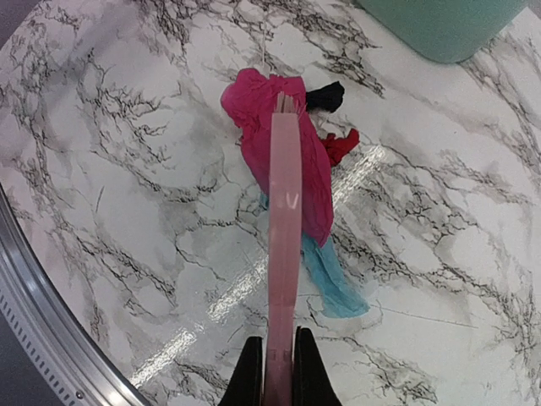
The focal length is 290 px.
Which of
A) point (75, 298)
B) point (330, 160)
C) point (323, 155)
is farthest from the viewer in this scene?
point (75, 298)

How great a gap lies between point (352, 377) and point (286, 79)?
27.4cm

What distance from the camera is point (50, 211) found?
272 mm

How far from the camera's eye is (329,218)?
20.8cm

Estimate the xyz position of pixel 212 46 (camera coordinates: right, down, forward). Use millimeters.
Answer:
(-52, -157, 265)

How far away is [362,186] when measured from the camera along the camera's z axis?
238 mm

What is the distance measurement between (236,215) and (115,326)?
0.17m

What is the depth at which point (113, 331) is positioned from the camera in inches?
9.91

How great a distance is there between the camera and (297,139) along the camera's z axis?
0.307ft

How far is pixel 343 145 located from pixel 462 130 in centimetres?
12.6

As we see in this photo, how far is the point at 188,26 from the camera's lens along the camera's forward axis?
0.890 ft

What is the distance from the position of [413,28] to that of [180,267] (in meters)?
0.31

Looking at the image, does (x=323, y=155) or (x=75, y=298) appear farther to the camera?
(x=75, y=298)

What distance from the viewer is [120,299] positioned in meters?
0.25

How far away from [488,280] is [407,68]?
221mm

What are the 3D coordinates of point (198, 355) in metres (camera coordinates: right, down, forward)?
(-0.061, 0.144, 0.240)

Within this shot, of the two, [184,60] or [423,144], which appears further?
[184,60]

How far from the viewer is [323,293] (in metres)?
0.23

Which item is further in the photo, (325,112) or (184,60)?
(184,60)

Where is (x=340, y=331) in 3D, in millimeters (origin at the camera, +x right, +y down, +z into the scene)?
(66, 112, 229)

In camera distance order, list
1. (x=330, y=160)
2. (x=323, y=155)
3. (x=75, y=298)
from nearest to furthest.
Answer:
1. (x=323, y=155)
2. (x=330, y=160)
3. (x=75, y=298)

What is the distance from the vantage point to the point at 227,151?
253mm

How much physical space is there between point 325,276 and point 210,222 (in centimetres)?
10.7
